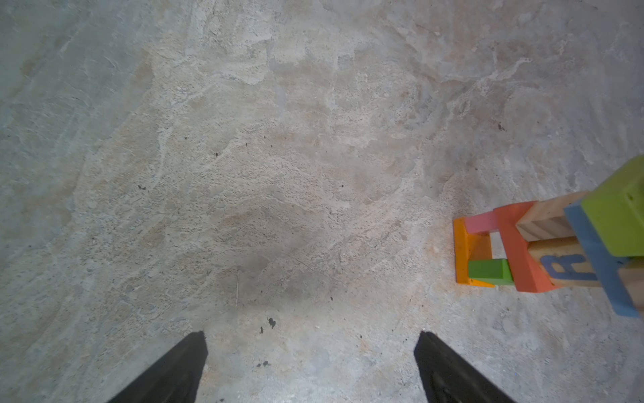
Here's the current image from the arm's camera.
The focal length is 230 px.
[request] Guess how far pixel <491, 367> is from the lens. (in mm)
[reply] approximately 203 mm
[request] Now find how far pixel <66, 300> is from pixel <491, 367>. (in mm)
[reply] approximately 337 mm
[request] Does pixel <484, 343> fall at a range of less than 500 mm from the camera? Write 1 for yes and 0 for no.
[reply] 1
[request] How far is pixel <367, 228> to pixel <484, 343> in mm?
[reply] approximately 145 mm
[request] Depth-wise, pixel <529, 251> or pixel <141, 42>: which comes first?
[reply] pixel <529, 251>
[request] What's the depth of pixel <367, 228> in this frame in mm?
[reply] approximately 204 mm
